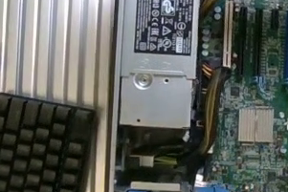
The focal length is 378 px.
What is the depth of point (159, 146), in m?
0.410
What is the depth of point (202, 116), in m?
0.420
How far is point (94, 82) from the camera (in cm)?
50.4
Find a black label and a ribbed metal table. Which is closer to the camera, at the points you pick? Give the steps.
Black label: at (165, 32), depth ≈ 33.8 cm
Ribbed metal table: at (83, 4), depth ≈ 50.6 cm
Comparison: 33.8 < 50.6
Closer to the camera: black label
